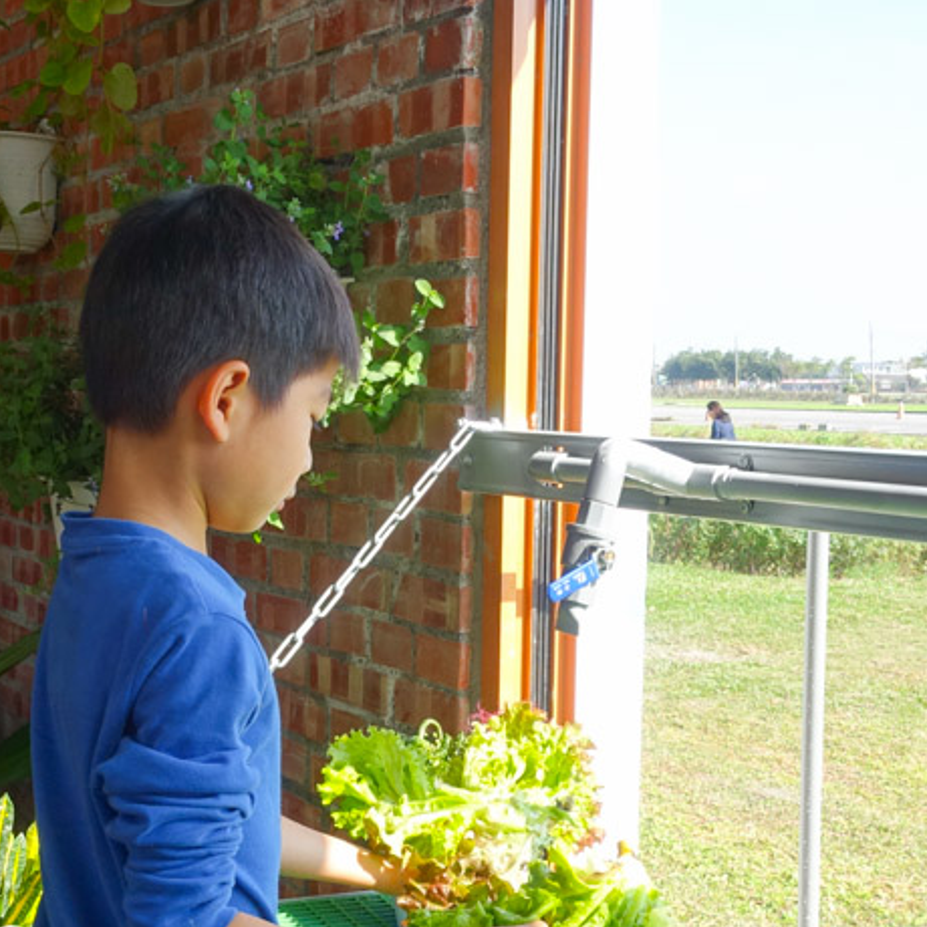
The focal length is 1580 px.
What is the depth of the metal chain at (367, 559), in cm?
193.7
